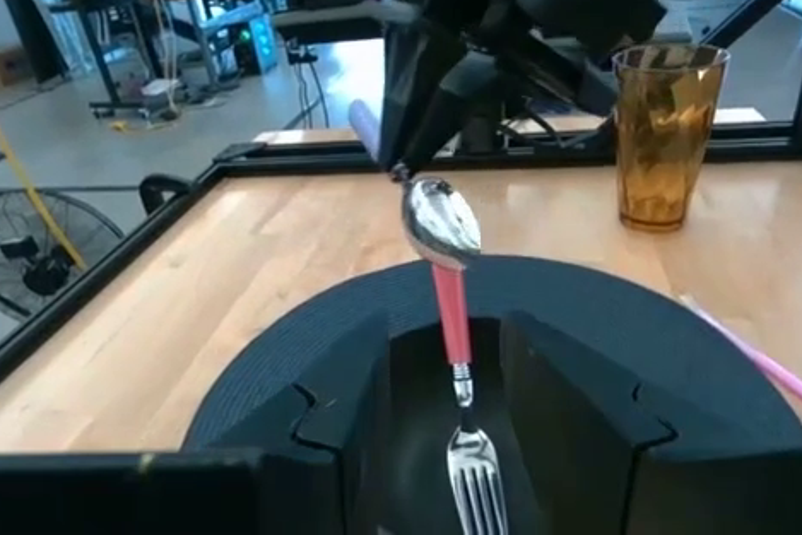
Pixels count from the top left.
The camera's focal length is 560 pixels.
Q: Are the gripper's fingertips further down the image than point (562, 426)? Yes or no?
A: no
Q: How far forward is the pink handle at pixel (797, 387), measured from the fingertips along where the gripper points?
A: approximately 20 centimetres
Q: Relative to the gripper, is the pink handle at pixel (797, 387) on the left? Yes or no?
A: no
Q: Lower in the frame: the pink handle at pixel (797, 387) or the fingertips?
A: the pink handle at pixel (797, 387)
